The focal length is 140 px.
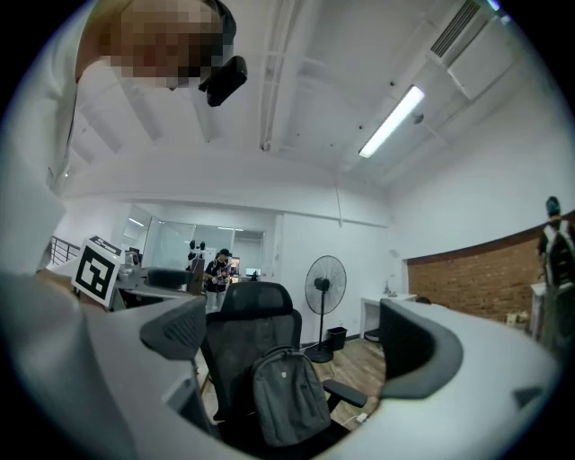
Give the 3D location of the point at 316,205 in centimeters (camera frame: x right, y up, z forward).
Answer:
(48.4, 48.4, 230.5)

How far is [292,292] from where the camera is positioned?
1.903 m

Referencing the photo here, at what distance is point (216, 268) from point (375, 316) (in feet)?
9.923

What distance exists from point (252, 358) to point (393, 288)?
2.692m

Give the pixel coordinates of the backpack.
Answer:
(287, 396)

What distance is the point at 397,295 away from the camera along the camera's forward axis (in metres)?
1.917

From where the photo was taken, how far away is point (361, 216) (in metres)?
2.453

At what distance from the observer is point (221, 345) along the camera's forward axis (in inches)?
17.86

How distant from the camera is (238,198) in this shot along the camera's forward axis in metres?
2.060

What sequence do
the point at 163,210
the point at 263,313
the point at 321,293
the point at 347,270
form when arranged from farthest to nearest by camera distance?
the point at 163,210 > the point at 347,270 > the point at 321,293 > the point at 263,313

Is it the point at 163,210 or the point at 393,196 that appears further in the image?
the point at 163,210

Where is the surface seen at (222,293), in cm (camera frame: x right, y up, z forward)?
(-120.9, -109.6, 222.6)

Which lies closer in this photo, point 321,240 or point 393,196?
point 321,240

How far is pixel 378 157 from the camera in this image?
2.126 meters

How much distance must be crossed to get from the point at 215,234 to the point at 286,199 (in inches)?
103.27

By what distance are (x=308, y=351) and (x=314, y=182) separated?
2.754 metres

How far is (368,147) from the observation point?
61.56 inches

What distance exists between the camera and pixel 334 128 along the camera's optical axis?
1886 mm
